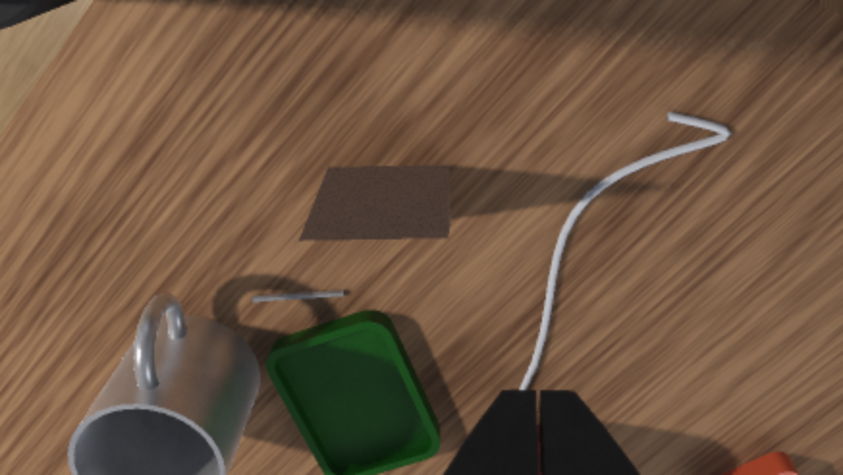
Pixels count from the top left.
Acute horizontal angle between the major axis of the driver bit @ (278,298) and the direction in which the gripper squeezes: 3°
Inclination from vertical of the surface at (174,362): 0°
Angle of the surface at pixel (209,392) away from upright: 0°
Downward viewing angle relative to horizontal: 66°
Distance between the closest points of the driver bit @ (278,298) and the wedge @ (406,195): 4.3 cm
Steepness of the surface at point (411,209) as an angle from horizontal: 90°
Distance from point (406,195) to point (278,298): 12.2 cm
